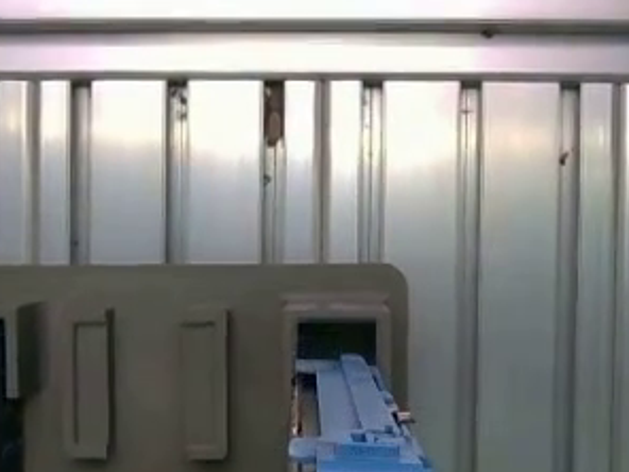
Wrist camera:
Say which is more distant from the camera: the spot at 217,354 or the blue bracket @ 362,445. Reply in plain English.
In this photo, of the spot at 217,354 and the blue bracket @ 362,445, the more distant one is the spot at 217,354.
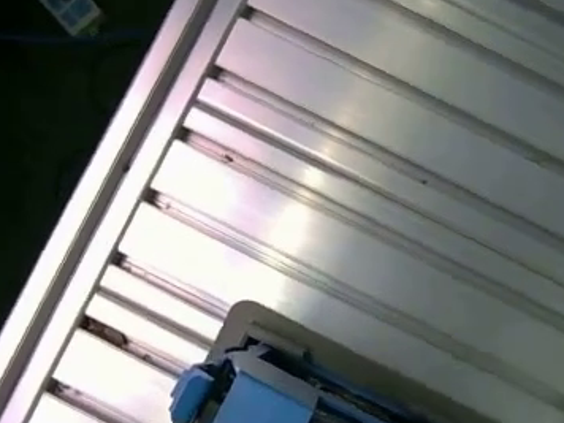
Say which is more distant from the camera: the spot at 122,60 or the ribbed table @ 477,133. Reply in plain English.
In this photo, of the spot at 122,60 and the ribbed table @ 477,133, the more distant one is the spot at 122,60.
